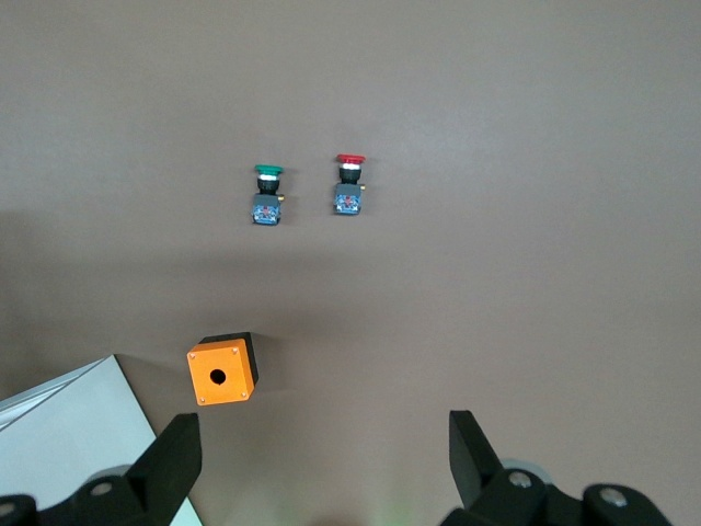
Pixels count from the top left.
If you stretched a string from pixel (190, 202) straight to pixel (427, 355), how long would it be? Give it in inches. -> 16.1 in
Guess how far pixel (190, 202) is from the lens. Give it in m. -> 0.594 m
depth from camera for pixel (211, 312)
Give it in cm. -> 62.2 cm
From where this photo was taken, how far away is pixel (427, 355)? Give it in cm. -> 63.0 cm
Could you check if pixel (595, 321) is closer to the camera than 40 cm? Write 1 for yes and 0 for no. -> 0
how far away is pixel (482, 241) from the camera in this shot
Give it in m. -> 0.598 m
